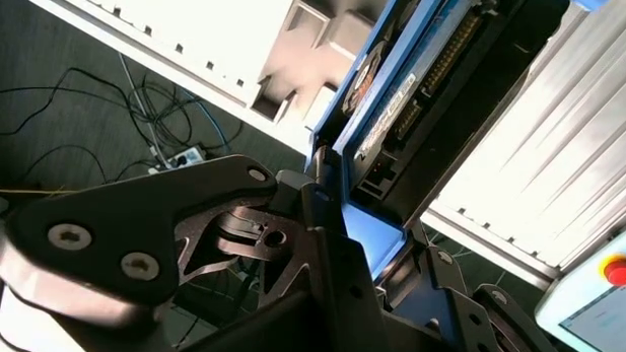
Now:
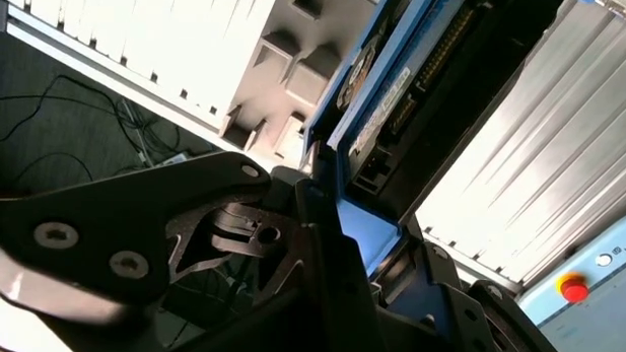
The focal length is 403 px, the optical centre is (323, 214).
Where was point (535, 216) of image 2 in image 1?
[575, 196]
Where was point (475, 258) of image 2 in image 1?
[510, 240]
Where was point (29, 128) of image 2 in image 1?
[41, 121]
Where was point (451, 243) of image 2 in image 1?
[486, 225]
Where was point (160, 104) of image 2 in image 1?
[186, 76]
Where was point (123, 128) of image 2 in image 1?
[135, 122]
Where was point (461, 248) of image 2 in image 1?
[495, 230]
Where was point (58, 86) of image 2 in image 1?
[70, 79]
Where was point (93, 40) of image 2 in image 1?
[117, 8]
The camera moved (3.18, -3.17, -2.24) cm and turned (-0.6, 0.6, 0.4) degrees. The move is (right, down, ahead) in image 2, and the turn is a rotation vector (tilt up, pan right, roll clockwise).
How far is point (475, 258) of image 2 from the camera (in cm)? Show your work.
In image 1: (510, 240)
Lens distortion: small
Corrected for the turn = (510, 240) rotated by (0.6, -0.6, -0.4) degrees = (505, 234)
Disparity in x = 505 - 475 = 30 px
Pixels from centre = 505 - 323 = 182 px
Depth = (focal length · move right - pixels from centre · move ahead) / disparity = (403 · 3.18 - 182 · (-2.24)) / 30 = (1281.54 - (-407.68)) / 30 = 1689.22 / 30 = 56.3 cm
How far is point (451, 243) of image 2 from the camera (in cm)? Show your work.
In image 1: (486, 225)
Lens distortion: small
Corrected for the turn = (486, 225) rotated by (0.6, -0.6, -0.4) degrees = (481, 220)
Disparity in x = 481 - 451 = 30 px
Pixels from centre = 481 - 323 = 158 px
Depth = (focal length · move right - pixels from centre · move ahead) / disparity = (403 · 3.18 - 158 · (-2.24)) / 30 = (1281.54 - (-353.92)) / 30 = 1635.46 / 30 = 54.5 cm
